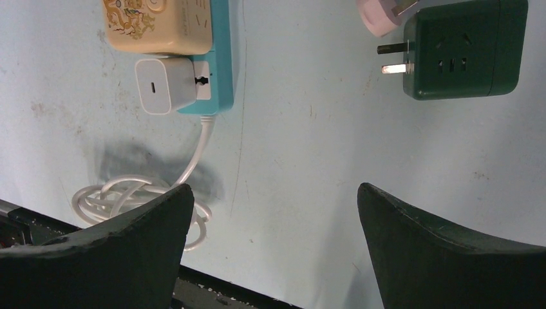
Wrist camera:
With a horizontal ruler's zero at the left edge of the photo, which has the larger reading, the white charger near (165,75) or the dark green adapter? The dark green adapter
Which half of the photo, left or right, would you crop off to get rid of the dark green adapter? Right
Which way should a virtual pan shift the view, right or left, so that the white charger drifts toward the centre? Left
